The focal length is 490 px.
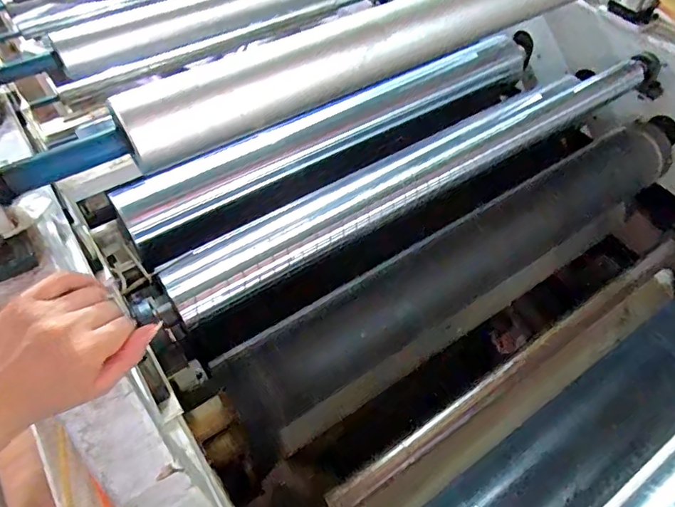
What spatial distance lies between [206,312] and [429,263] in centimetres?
48.4

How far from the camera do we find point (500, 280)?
46.85 inches

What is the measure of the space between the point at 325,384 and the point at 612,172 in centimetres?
103.3

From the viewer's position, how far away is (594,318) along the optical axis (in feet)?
4.344

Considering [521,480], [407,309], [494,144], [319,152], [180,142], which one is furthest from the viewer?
[319,152]

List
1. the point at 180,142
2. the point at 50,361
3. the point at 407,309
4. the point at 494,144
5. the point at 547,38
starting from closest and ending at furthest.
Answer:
the point at 50,361, the point at 180,142, the point at 407,309, the point at 494,144, the point at 547,38

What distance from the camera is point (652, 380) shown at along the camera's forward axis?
94.4cm

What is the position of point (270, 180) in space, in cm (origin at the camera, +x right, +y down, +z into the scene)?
(-18.1, -19.8, 134.0)

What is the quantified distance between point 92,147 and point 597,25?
1506 millimetres

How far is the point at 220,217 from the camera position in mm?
1273

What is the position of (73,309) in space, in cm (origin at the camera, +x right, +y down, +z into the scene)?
(-19.0, 4.0, 35.6)

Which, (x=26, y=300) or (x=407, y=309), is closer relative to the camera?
(x=26, y=300)

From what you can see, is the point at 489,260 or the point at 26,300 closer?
the point at 26,300

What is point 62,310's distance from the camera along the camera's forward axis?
0.350 m

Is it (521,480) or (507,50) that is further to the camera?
(507,50)

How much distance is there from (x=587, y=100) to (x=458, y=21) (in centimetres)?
89.8

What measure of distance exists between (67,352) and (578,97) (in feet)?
4.256

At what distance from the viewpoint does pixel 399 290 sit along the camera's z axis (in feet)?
3.451

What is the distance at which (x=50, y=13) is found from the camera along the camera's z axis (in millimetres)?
2183

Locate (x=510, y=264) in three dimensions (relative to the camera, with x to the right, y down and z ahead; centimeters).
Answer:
(40.8, 2.6, 116.3)

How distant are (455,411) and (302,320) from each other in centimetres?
41.2

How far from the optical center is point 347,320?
1011 mm

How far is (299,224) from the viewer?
1.216m
